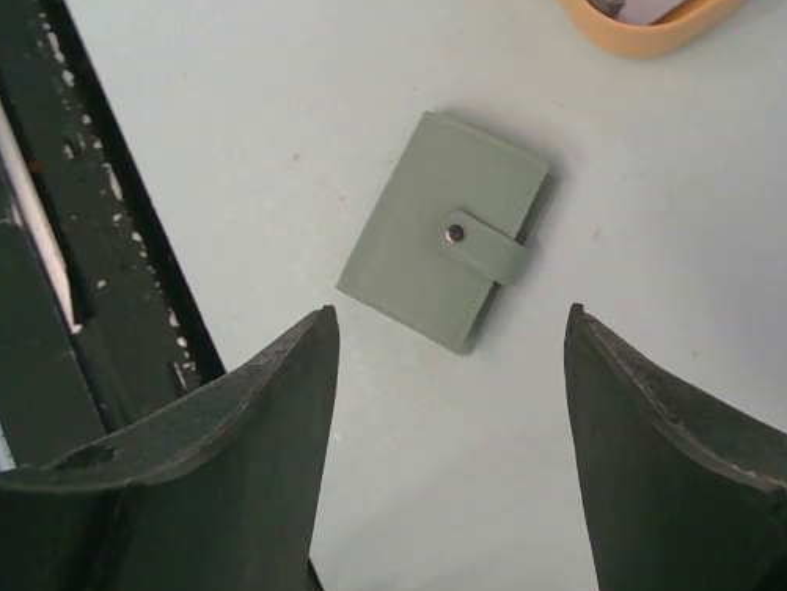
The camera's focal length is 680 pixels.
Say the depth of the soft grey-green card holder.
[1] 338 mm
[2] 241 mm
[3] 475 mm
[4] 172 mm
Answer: [1] 338 mm
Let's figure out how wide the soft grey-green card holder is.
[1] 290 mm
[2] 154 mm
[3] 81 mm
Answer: [3] 81 mm
